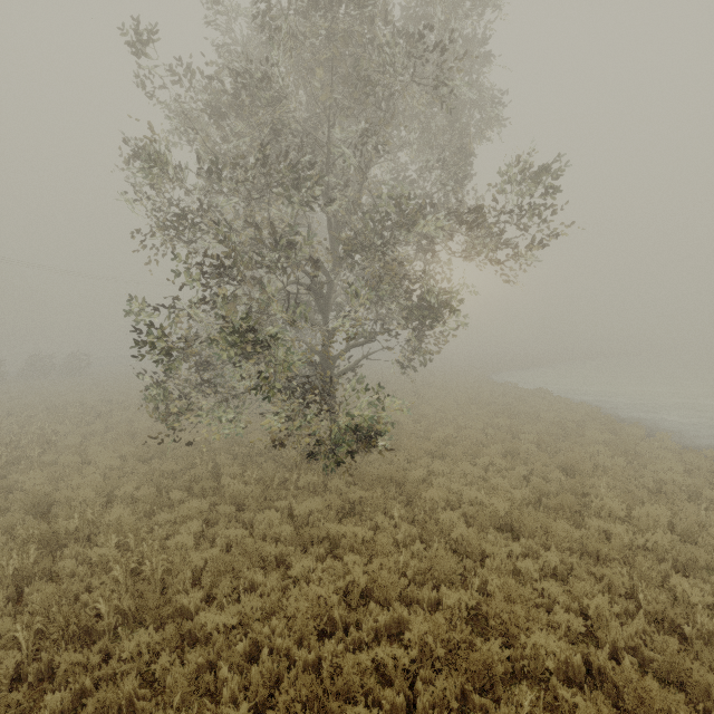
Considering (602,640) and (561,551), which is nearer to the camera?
(602,640)

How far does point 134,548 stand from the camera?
274 inches

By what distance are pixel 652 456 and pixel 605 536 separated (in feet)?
21.2

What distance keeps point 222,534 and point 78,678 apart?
3.35 m

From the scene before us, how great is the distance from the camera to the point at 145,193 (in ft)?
23.4

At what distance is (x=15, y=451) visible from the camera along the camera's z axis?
12.0 metres

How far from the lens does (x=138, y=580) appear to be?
6531 mm

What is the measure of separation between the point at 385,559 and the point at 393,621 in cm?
95

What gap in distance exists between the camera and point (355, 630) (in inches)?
205

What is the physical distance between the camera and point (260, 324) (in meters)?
8.73

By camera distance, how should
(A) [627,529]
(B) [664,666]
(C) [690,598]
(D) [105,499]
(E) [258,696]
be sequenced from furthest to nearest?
1. (D) [105,499]
2. (A) [627,529]
3. (C) [690,598]
4. (B) [664,666]
5. (E) [258,696]

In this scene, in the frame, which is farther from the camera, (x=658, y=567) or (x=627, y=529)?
(x=627, y=529)

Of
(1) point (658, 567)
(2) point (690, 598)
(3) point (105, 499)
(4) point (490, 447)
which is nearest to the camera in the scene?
(2) point (690, 598)

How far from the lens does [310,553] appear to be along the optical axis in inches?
281

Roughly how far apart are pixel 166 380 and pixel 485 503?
9.37 metres

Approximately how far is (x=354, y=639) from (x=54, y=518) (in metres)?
7.27

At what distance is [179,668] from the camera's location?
4.56 m

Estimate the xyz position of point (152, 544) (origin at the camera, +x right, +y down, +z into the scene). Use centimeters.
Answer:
(-386, 355, 674)

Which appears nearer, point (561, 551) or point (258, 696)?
point (258, 696)

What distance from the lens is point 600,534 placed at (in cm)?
738
